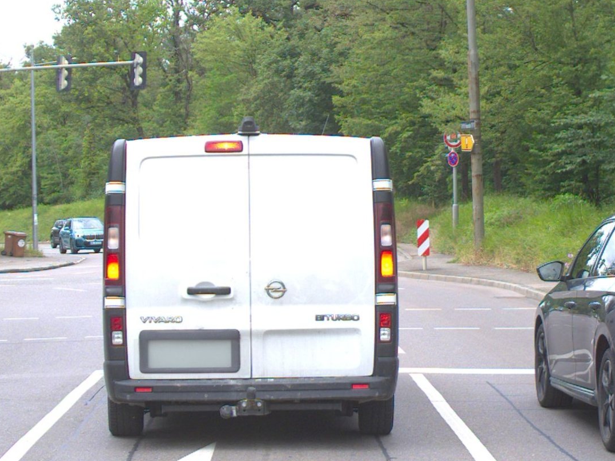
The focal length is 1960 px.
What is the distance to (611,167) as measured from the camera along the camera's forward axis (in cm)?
4892

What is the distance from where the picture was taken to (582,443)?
12.5 m

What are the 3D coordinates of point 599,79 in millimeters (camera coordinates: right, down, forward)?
(7317, -3769, 49189)

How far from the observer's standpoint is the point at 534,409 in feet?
47.2

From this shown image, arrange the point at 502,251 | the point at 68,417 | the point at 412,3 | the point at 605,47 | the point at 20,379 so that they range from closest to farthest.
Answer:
the point at 68,417 → the point at 20,379 → the point at 502,251 → the point at 605,47 → the point at 412,3

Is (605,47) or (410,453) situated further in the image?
(605,47)

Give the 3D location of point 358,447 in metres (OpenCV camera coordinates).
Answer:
(0.31, 1.34, 12.18)

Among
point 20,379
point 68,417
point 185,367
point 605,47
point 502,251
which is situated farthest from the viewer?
point 605,47

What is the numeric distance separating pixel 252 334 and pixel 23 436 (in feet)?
6.30

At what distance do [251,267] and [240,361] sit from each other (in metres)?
0.57

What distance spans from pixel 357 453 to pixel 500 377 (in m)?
5.37

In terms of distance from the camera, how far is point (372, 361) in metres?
11.9

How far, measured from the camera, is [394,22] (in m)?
73.7

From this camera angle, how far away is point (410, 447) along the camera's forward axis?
12.3 metres

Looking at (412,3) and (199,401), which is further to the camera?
(412,3)

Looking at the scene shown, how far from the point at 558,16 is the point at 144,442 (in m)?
38.2

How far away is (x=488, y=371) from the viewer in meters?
17.8

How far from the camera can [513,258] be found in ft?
136

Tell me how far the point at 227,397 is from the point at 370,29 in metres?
67.5

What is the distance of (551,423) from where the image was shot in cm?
1356

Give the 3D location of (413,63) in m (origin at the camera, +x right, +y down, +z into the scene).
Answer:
(4.12, -6.42, 75.87)

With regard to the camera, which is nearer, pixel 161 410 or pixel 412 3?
pixel 161 410

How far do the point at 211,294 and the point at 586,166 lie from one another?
3590 centimetres
